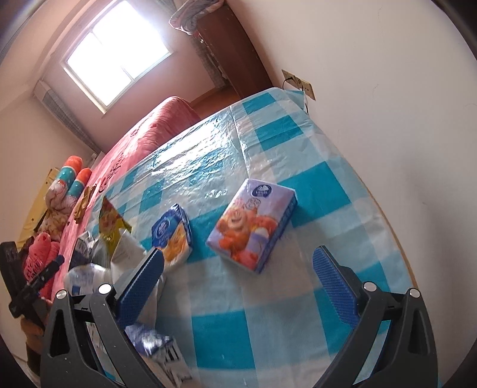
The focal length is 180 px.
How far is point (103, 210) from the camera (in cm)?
23.9
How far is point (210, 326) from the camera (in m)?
0.132
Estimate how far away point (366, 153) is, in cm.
50.5
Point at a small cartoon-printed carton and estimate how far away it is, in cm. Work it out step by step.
Position in the image: (246, 233)
Endpoints: (231, 259), (273, 184)
Span in the image = sqrt((273 - 231)^2 + (259 - 184)^2) = 86 px
True span ≈ 7.2 cm
Depth = focal length * true span / span in the image = 180 * 7.2 / 86 = 15.1 cm
